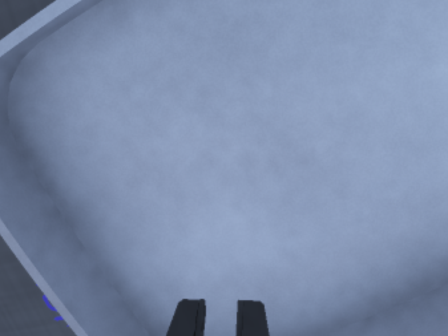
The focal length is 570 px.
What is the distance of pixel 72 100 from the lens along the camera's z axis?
0.218 meters

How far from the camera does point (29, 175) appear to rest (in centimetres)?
22.8

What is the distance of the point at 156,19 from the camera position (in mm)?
202

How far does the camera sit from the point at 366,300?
0.774ft

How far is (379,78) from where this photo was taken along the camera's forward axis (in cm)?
20.1

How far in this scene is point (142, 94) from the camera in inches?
8.41

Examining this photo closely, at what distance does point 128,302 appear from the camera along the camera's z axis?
250mm

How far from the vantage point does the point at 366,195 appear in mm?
218
